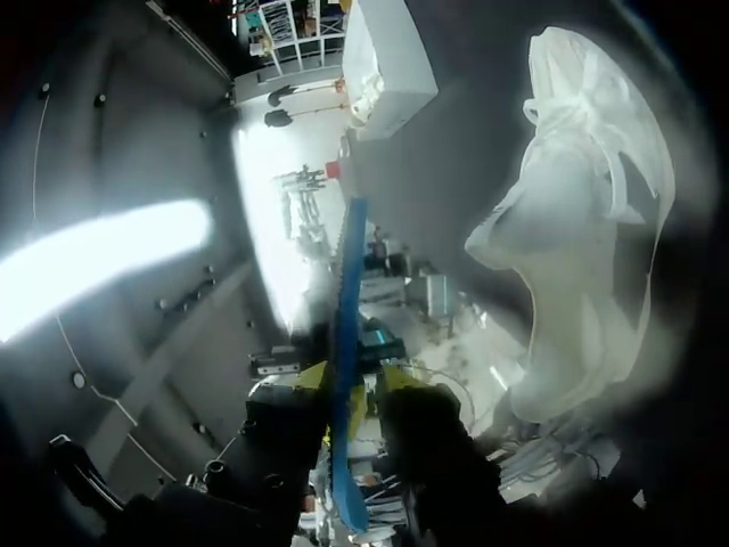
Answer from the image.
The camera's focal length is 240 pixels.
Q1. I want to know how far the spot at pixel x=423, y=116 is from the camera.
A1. Roughly 40.1 cm

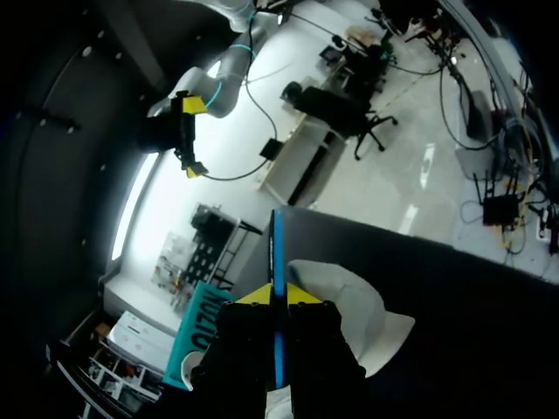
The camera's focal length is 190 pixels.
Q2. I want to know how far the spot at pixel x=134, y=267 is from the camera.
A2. Roughly 273.9 cm

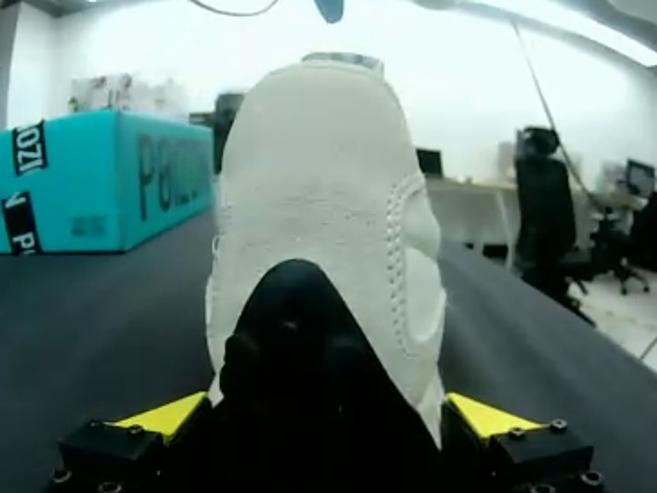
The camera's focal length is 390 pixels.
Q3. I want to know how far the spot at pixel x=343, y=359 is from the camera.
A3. Roughly 6.8 cm

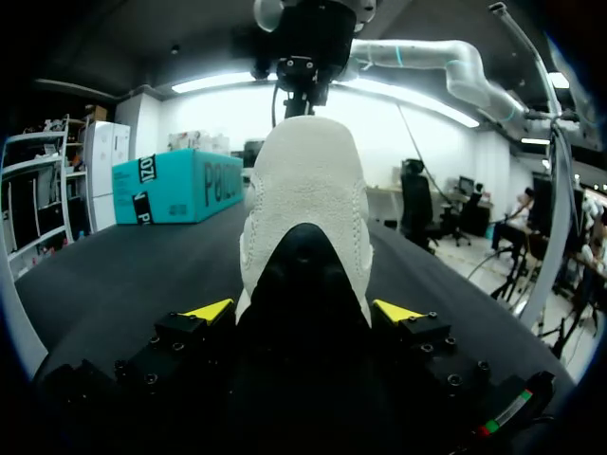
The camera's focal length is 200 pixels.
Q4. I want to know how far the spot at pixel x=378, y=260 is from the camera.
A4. Roughly 23.1 cm

